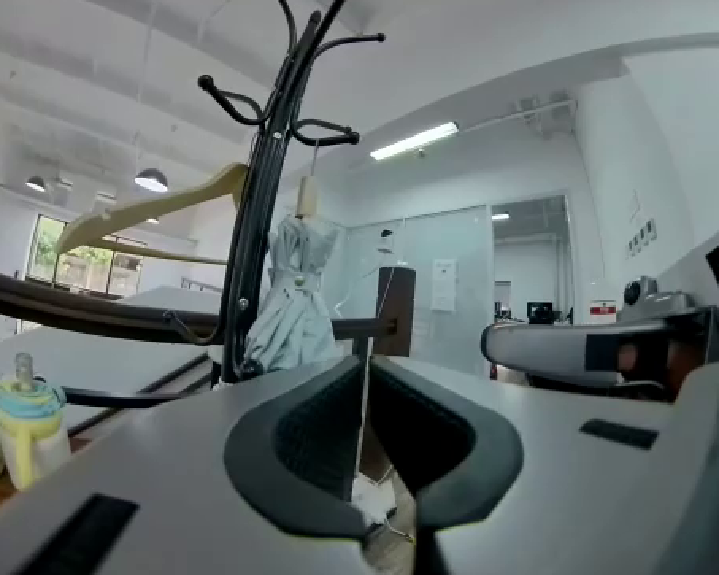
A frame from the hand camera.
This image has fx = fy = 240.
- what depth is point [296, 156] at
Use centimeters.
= 203.3
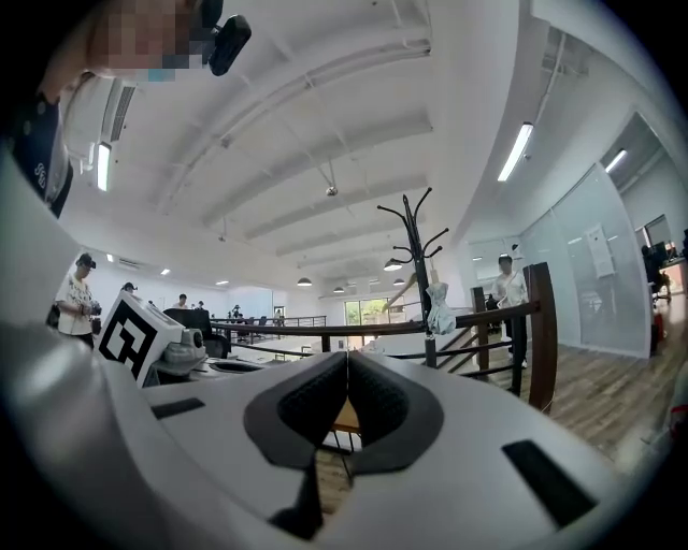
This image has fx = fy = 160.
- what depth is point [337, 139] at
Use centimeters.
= 210.2
